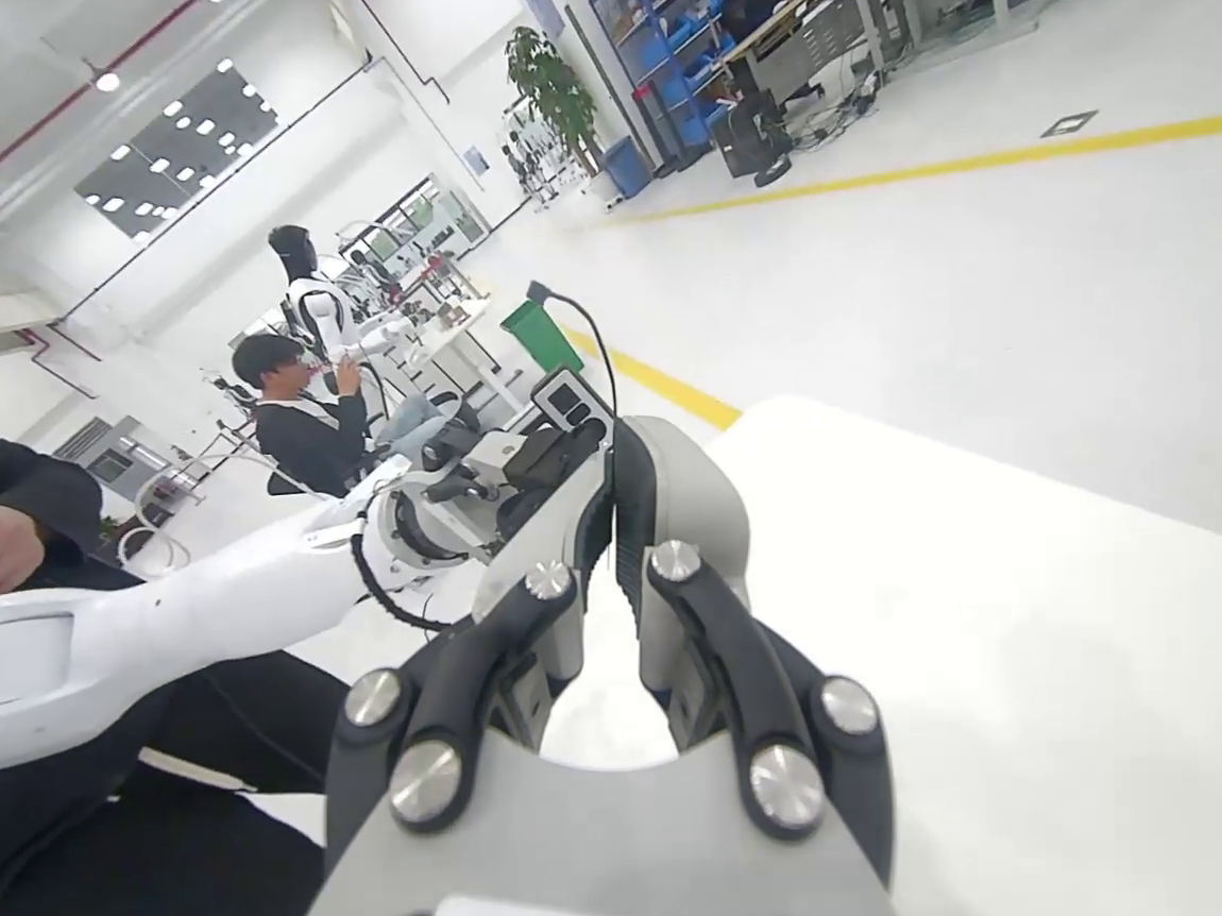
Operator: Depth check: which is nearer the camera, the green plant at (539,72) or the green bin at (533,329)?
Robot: The green bin sits closer.
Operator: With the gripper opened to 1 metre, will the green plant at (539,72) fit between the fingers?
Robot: yes
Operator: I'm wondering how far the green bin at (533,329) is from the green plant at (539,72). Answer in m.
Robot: Best guess: 3.554 metres.
